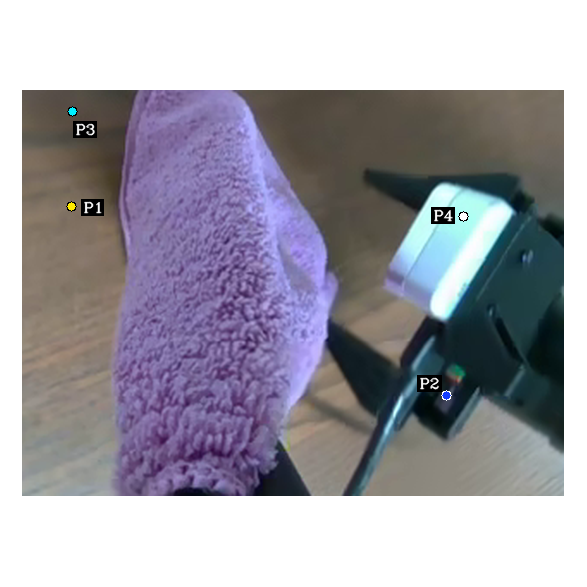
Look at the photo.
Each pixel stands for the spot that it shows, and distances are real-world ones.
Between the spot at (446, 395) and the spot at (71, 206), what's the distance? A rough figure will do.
22 cm
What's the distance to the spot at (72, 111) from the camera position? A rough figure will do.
30 cm
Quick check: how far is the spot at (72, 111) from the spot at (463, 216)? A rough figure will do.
23 cm
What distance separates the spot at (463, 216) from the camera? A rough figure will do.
18 cm
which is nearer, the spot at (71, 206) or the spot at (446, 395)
the spot at (446, 395)
